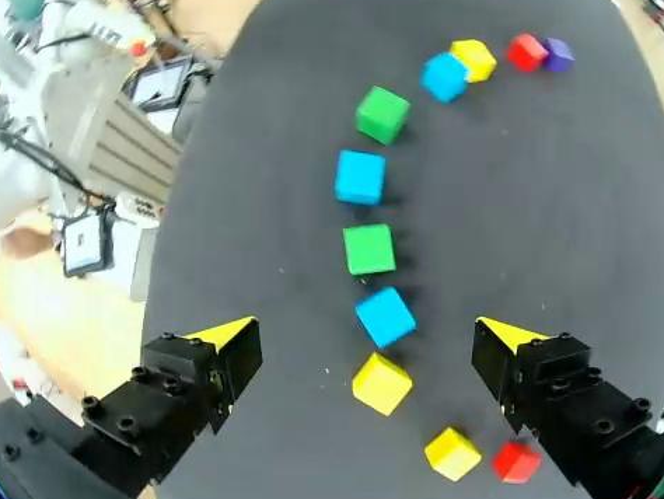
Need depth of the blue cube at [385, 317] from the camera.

18.6 cm from the camera.

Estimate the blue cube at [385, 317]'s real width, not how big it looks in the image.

About 3.1 cm.

